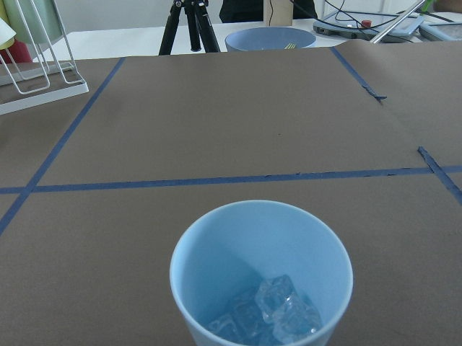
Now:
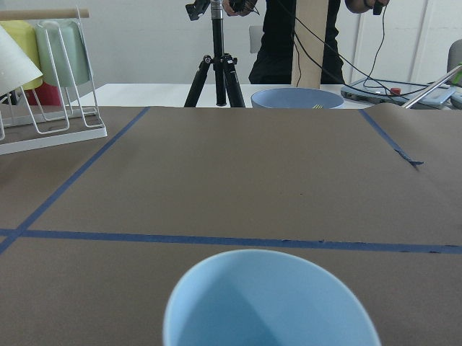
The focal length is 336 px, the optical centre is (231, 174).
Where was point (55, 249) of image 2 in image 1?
[67, 200]
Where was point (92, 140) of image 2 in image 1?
[75, 97]
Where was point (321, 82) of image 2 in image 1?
[293, 17]
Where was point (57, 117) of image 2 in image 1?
[34, 75]
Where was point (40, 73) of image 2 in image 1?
[14, 33]
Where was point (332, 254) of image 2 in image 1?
[307, 184]
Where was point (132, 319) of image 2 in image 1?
[148, 248]
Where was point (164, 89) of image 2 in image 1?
[133, 35]
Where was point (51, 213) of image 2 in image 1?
[54, 169]
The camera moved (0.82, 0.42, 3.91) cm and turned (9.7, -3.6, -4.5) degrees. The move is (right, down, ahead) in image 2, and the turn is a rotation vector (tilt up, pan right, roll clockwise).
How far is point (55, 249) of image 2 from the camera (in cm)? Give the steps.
In image 1: (67, 200)
Lens distortion: small
Without the rotation = (67, 200) rotated by (-9.7, 3.6, 4.5) degrees = (85, 245)
Shift in x = 85 − 55 = 30 px
Pixels from centre = 85 − 231 = -146 px
Depth = (focal length × move right − pixels from centre × move ahead) ÷ shift = (336 × 0.82 − (-146) × 3.91) ÷ 30 = (275.52 − (-570.86)) ÷ 30 = 846.38 ÷ 30 = 28.2 cm
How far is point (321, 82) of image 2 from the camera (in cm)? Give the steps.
In image 1: (293, 17)
Lens distortion: small
Without the rotation = (293, 17) rotated by (-9.7, 3.6, 4.5) degrees = (320, 86)
Shift in y = 86 − 82 = 4 px, too small to triangulate
Depth ≈ 125.4 cm
